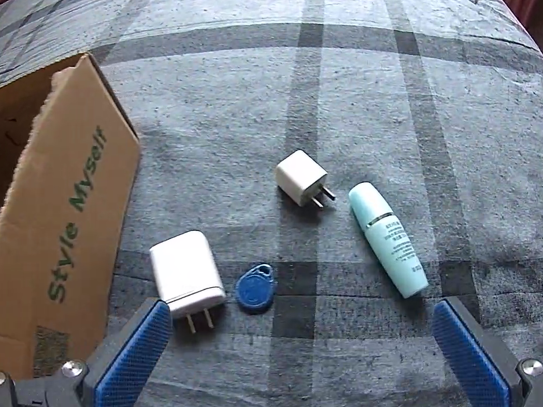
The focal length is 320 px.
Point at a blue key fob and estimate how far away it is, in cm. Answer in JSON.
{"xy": [256, 287], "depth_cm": 21.1}
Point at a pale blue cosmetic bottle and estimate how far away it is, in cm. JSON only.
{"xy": [386, 235], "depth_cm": 20.8}
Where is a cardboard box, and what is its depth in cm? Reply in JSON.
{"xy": [34, 249], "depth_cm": 12.9}
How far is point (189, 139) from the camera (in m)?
0.27
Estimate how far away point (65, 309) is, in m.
0.15
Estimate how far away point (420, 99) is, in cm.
29.1
